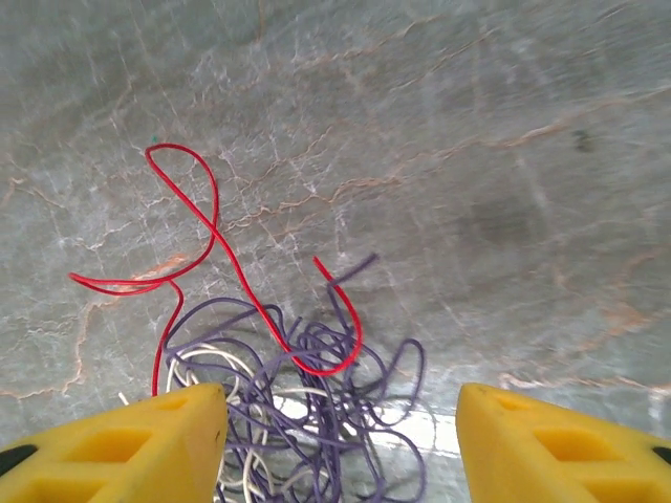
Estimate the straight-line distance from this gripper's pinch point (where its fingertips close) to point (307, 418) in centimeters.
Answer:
9.8

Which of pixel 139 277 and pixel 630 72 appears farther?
pixel 139 277

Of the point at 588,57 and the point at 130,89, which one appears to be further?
the point at 130,89

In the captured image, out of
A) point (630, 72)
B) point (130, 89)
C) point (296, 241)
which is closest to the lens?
point (630, 72)

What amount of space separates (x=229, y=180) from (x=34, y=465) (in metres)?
0.15

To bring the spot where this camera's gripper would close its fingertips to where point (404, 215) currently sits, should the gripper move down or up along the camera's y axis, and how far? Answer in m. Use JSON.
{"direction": "up", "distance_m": 0.048}

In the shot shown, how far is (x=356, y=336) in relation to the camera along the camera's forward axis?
0.17 m

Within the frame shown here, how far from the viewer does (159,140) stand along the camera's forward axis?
0.669ft

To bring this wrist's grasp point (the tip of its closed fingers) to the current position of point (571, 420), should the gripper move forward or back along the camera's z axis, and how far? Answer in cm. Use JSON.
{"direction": "back", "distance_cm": 2.2}

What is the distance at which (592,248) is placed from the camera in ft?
0.47

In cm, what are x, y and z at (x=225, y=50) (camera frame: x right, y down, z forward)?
(-5.3, -9.1, 18.9)

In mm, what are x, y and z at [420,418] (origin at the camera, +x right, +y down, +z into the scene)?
(33, 69, 165)

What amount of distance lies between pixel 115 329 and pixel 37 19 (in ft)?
0.59

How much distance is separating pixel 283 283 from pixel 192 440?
11.1cm

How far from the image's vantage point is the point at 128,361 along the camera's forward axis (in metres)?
0.22

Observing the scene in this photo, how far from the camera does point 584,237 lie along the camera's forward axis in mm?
142

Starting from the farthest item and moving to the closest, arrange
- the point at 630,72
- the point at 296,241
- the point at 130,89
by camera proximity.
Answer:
1. the point at 130,89
2. the point at 296,241
3. the point at 630,72

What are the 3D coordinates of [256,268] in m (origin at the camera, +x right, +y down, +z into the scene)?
(-0.038, 0.009, 0.188)

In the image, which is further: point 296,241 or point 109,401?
point 109,401

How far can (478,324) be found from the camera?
6.14 inches

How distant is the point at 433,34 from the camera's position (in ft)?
0.51

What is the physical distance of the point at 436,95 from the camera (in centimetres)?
15.7

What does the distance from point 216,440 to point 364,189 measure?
11.1 centimetres

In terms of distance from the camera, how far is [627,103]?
13.6 centimetres

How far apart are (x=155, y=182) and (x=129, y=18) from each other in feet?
0.28

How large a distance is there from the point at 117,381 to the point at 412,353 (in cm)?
16.3

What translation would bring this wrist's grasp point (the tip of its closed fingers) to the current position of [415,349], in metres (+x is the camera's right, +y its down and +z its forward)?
(0.030, 0.006, 0.071)
